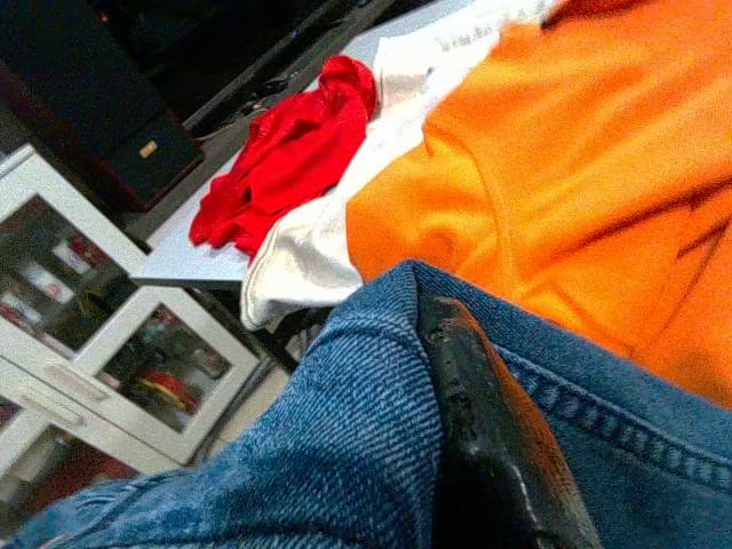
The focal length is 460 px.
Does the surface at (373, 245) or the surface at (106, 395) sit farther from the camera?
surface at (106, 395)
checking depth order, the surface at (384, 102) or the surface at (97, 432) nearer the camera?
surface at (384, 102)
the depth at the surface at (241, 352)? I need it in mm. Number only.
1320
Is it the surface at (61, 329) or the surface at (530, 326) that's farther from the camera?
surface at (61, 329)
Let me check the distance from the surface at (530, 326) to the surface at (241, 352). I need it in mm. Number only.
1292
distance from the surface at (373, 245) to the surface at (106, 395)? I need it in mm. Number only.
1091
